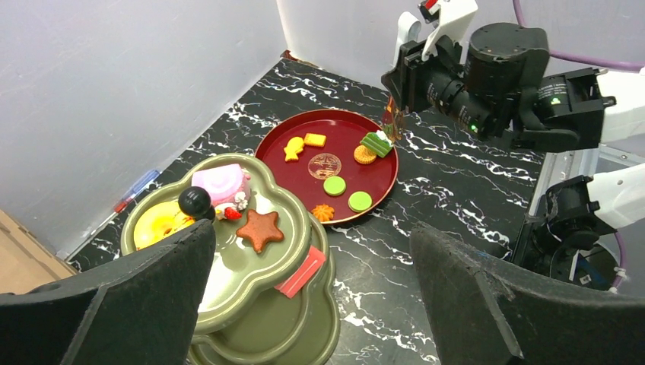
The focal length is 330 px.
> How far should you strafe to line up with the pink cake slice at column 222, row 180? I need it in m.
left by 0.100
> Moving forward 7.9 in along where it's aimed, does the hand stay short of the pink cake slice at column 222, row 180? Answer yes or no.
no
